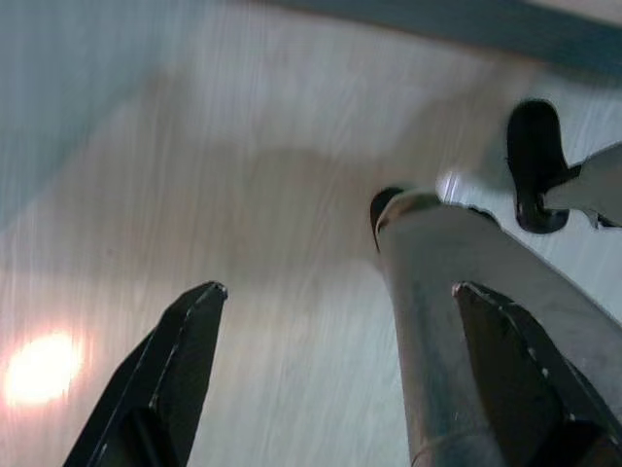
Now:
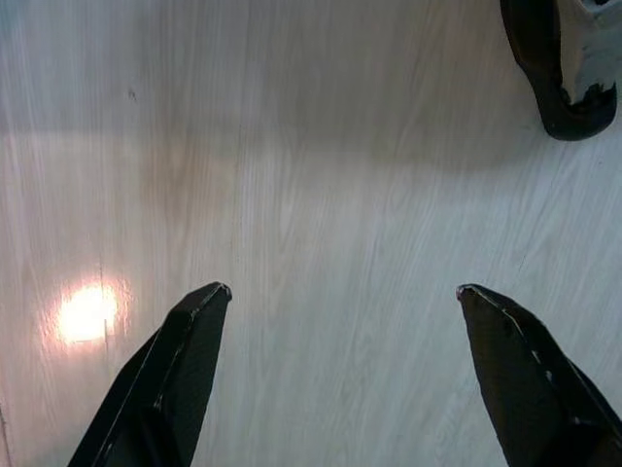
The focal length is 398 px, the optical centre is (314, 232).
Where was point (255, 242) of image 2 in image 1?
hidden
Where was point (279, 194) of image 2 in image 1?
hidden
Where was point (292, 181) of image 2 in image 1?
hidden
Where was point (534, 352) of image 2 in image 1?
on the gripper
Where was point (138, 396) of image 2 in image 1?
on the gripper
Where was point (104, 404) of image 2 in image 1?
on the gripper
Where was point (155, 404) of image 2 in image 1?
on the gripper
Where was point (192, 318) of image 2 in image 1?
on the gripper
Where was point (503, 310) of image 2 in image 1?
on the gripper
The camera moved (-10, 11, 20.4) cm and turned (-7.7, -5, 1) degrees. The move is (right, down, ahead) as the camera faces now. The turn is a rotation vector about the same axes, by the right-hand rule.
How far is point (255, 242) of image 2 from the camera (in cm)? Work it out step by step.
In image 1: hidden, so can't triangulate
Depth by eye ≈ 40.8 cm
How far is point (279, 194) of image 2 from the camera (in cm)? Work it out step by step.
In image 1: hidden, so can't triangulate
Depth by eye ≈ 38.8 cm
